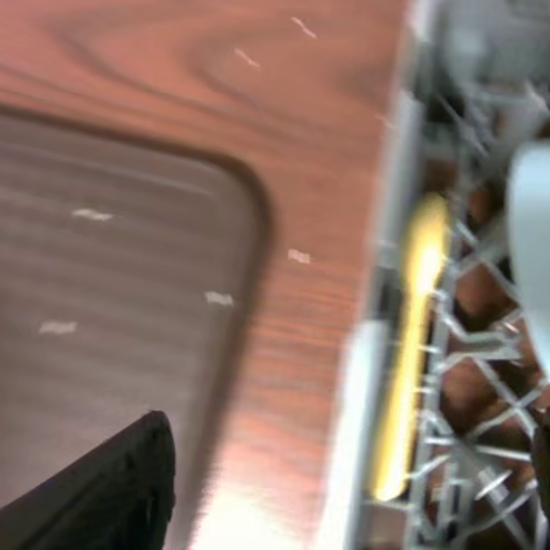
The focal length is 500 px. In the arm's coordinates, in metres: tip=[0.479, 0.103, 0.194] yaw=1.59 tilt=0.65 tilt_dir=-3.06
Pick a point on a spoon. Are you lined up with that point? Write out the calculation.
Spoon: pixel (428, 234)
Spot straight below the gripper: (358, 417)
Offset right in the picture ≈ 0.035 m
Offset up in the picture ≈ 0.088 m
Picture right, in the arm's axes = (cos(yaw), sin(yaw)) = (cos(1.59), sin(1.59)) = (-0.019, 1.000)
Picture up, in the arm's axes = (-sin(yaw), cos(yaw)) = (-1.000, -0.019)
Move = offset right × picture right + offset up × picture up = 0.035 × (-0.019, 1.000) + 0.088 × (-1.000, -0.019) = (-0.089, 0.033) m
New position = tip + move = (0.479, 0.103) + (-0.089, 0.033) = (0.390, 0.136) m
Distance to move = √((-0.089)² + 0.033²) = 0.095 m
Lined up (within 0.02 m)? 0.095 ≥ 0.02, so no
